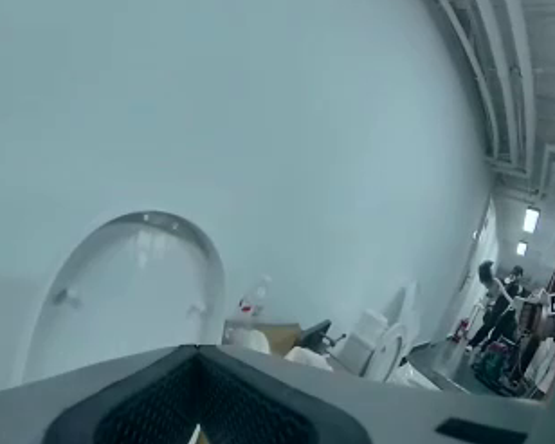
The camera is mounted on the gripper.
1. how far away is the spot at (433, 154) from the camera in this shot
about 168.2 cm
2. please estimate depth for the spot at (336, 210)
about 111.2 cm
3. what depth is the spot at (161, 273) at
about 44.3 cm
